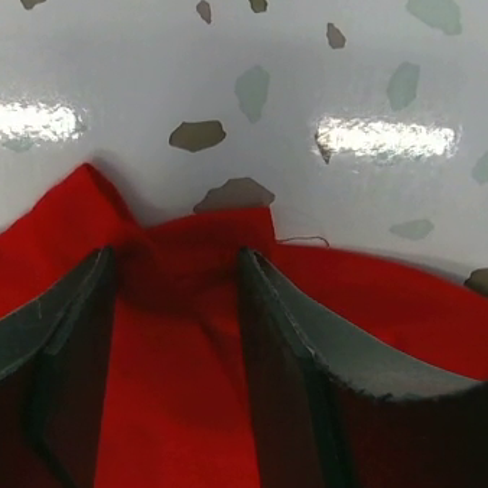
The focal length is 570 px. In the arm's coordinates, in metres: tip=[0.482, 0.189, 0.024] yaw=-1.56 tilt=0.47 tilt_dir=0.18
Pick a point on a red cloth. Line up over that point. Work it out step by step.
Red cloth: pixel (178, 467)
Where the gripper would land: (175, 250)
Error right in the picture ≈ 0.001 m
Error up in the picture ≈ -0.078 m
Picture right, in the arm's axes = (cos(yaw), sin(yaw)) = (cos(-1.56), sin(-1.56)) = (0.011, -1.000)
Picture up, in the arm's axes = (-sin(yaw), cos(yaw)) = (1.000, 0.011)
Move = error right × picture right + error up × picture up = 0.001 × (0.011, -1.000) + (-0.078) × (1.000, 0.011) = (-0.078, -0.002) m
New position = tip + move = (0.482, 0.189) + (-0.078, -0.002) = (0.404, 0.187) m
Distance to move = √((-0.078)² + (-0.002)²) = 0.078 m
Already lined up (within 0.02 m)? 0.078 ≥ 0.02, so no
